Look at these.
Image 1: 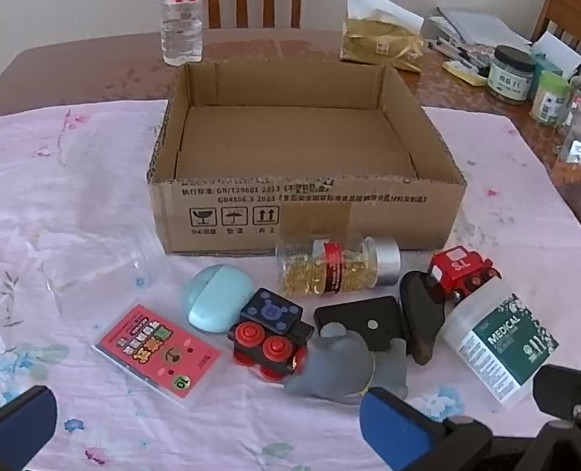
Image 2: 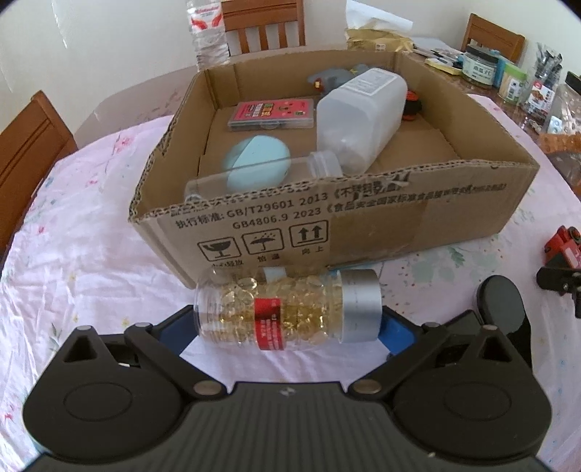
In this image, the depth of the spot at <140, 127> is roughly 321 mm.
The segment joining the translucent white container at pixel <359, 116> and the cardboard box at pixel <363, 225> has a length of 74 mm.
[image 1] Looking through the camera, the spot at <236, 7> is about 1293 mm away.
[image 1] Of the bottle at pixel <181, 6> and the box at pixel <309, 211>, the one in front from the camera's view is the box.
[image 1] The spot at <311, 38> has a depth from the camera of 776 mm.
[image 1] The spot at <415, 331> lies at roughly 320 mm from the camera.
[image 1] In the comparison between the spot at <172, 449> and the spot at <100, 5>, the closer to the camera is the spot at <172, 449>.
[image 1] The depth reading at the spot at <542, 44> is 1306 mm.
